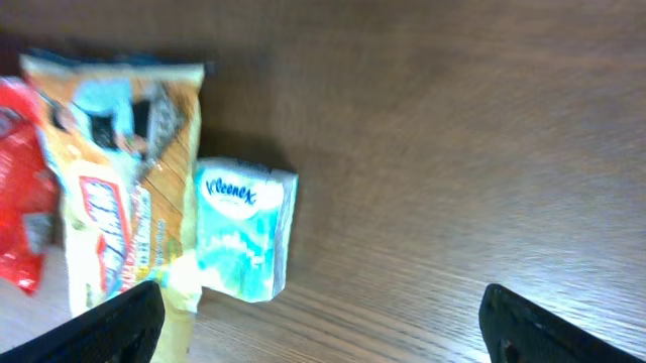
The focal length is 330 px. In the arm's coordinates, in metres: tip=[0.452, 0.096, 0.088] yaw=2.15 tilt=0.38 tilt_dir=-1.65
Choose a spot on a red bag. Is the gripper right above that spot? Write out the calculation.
Red bag: at (27, 180)
Where the gripper would land: (373, 210)
Gap right in the image ~ -0.257 m
Gap up in the image ~ 0.004 m
Image right, in the arm's axes = (cos(yaw), sin(yaw)) = (cos(2.15), sin(2.15)) = (-0.547, 0.837)
Image up, in the arm's axes = (-sin(yaw), cos(yaw)) = (-0.837, -0.547)
Move = gap right * image right + gap up * image up = -0.257 * (-0.547, 0.837) + 0.004 * (-0.837, -0.547) = (0.137, -0.217) m
Goal = tip + move = (0.452, 0.096) + (0.137, -0.217) = (0.589, -0.121) m
Length of the move = sqrt(0.137**2 + (-0.217)**2) = 0.257 m
Lined up (within 0.02 m)? 0.257 >= 0.02, so no
